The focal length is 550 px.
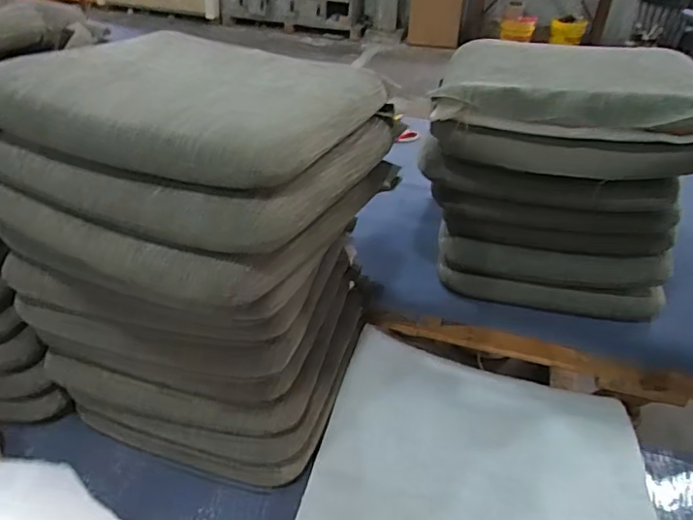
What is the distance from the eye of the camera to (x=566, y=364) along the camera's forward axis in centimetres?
115.1

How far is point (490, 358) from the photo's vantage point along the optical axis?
201.5 cm

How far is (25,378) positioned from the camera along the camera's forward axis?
0.924 metres

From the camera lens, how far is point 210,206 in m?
0.563

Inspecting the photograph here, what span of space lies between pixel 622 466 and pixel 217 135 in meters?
0.881

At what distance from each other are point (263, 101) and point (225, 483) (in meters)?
0.631

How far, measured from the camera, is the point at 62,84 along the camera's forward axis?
622mm

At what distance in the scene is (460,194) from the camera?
104.2 cm

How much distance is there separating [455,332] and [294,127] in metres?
0.707

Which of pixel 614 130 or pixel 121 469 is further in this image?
pixel 121 469

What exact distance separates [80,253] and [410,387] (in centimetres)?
63.2

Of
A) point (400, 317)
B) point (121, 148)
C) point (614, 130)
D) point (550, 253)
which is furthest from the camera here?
point (400, 317)

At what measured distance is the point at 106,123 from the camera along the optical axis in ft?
1.842

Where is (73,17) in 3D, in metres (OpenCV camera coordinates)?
(-0.380, -0.336, 0.752)

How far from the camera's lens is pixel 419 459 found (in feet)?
3.036

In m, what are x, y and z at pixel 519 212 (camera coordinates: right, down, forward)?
(0.317, -0.086, 1.009)

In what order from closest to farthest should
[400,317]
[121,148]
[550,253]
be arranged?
[121,148] < [550,253] < [400,317]

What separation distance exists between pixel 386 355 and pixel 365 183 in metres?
0.422

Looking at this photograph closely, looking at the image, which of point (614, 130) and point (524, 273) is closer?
point (614, 130)

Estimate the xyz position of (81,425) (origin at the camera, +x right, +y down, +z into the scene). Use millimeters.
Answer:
(-483, 301, 988)

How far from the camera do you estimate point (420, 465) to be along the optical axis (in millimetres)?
919

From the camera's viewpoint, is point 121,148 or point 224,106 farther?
point 224,106

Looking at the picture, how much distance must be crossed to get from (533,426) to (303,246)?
0.602 m
